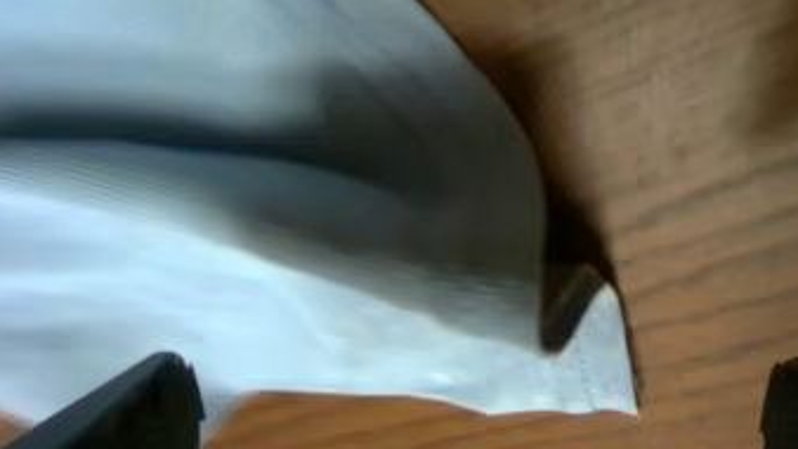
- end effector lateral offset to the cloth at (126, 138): left 2.4 in
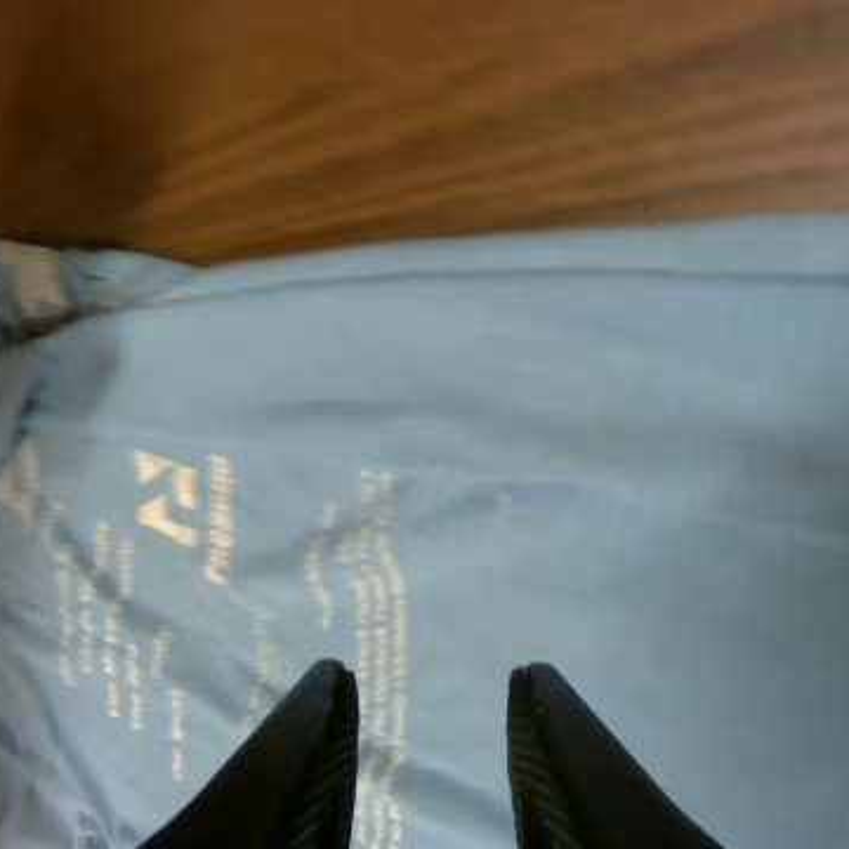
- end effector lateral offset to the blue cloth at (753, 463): right 3.2 in
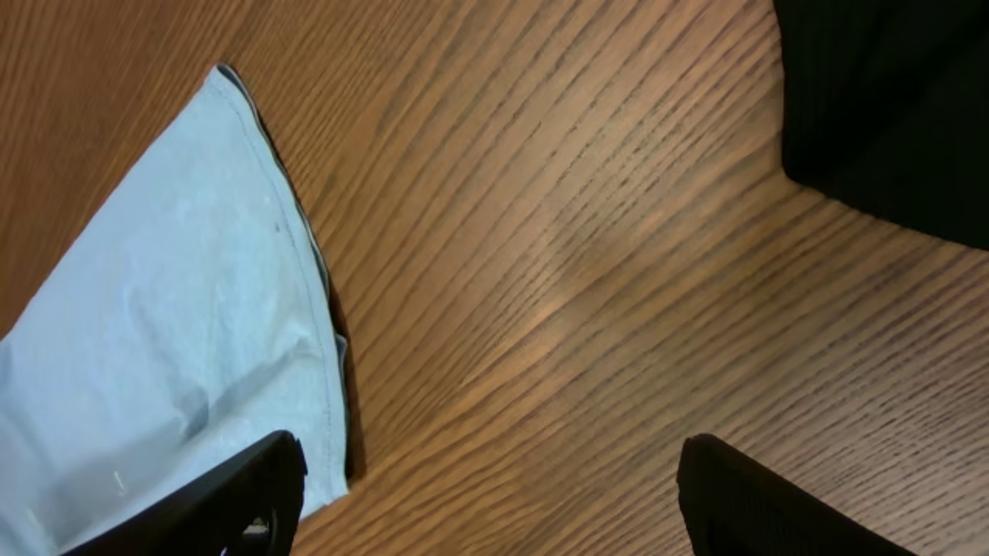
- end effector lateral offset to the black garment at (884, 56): right 5.0 in
